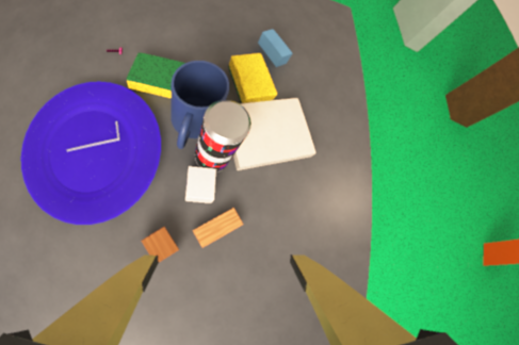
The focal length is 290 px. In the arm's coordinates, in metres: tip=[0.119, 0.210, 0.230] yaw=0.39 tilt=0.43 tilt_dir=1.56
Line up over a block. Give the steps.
Block: at (160, 244)
Spot straight below the gripper: (190, 249)
Gap right in the image ≈ -0.041 m
Gap up in the image ≈ 0.006 m
Image right, in the arm's axes = (cos(yaw), sin(yaw)) = (cos(0.39), sin(0.39)) = (0.925, 0.380)
Image up, in the arm's axes = (-sin(yaw), cos(yaw)) = (-0.380, 0.925)
Move = gap right * image right + gap up * image up = -0.041 * (0.925, 0.380) + 0.006 * (-0.380, 0.925) = (-0.040, -0.010) m
Goal = tip + move = (0.119, 0.210) + (-0.040, -0.010) = (0.079, 0.200) m
Length of the move = sqrt((-0.040)^2 + (-0.010)^2) = 0.041 m
Lined up before moving (within 0.02 m)? 0.041 >= 0.02, so no
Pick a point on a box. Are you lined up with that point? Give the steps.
Box: at (274, 134)
Spot straight below the gripper: (190, 249)
Gap right in the image ≈ 0.124 m
Gap up in the image ≈ 0.174 m
Image right, in the arm's axes = (cos(yaw), sin(yaw)) = (cos(0.39), sin(0.39)) = (0.925, 0.380)
Image up, in the arm's axes = (-sin(yaw), cos(yaw)) = (-0.380, 0.925)
Move = gap right * image right + gap up * image up = 0.124 * (0.925, 0.380) + 0.174 * (-0.380, 0.925) = (0.049, 0.208) m
Goal = tip + move = (0.119, 0.210) + (0.049, 0.208) = (0.168, 0.418) m
Length of the move = sqrt(0.049^2 + 0.208^2) = 0.214 m
Lined up (within 0.02 m)? 0.214 >= 0.02, so no
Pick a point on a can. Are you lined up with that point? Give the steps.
Can: at (222, 134)
Spot straight below the gripper: (190, 249)
Gap right in the image ≈ 0.022 m
Gap up in the image ≈ 0.120 m
Image right, in the arm's axes = (cos(yaw), sin(yaw)) = (cos(0.39), sin(0.39)) = (0.925, 0.380)
Image up, in the arm's axes = (-sin(yaw), cos(yaw)) = (-0.380, 0.925)
Move = gap right * image right + gap up * image up = 0.022 * (0.925, 0.380) + 0.120 * (-0.380, 0.925) = (-0.025, 0.119) m
Goal = tip + move = (0.119, 0.210) + (-0.025, 0.119) = (0.094, 0.329) m
Length of the move = sqrt((-0.025)^2 + 0.119^2) = 0.122 m
Lined up (within 0.02 m)? 0.122 >= 0.02, so no
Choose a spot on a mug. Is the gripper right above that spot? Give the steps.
Mug: at (195, 92)
Spot straight below the gripper: (190, 249)
Gap right in the image ≈ -0.001 m
Gap up in the image ≈ 0.237 m
Image right, in the arm's axes = (cos(yaw), sin(yaw)) = (cos(0.39), sin(0.39)) = (0.925, 0.380)
Image up, in the arm's axes = (-sin(yaw), cos(yaw)) = (-0.380, 0.925)
Move = gap right * image right + gap up * image up = -0.001 * (0.925, 0.380) + 0.237 * (-0.380, 0.925) = (-0.091, 0.219) m
Goal = tip + move = (0.119, 0.210) + (-0.091, 0.219) = (0.028, 0.429) m
Length of the move = sqrt((-0.091)^2 + 0.219^2) = 0.237 m
Lined up (within 0.02 m)? 0.237 >= 0.02, so no
